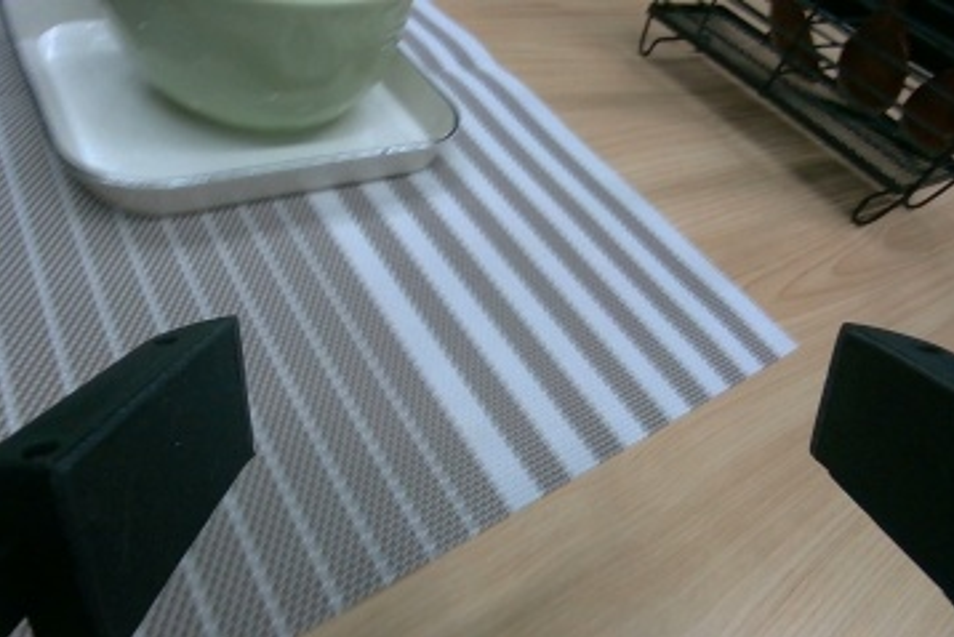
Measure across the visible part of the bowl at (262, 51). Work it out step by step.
Actual size ≈ 9.0 cm
Opposite edges: (137, 65), (387, 65)
Size in pixels = 387 − 137 = 250 px
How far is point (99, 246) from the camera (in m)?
0.183
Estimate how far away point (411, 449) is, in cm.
16.4
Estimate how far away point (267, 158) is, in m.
0.228
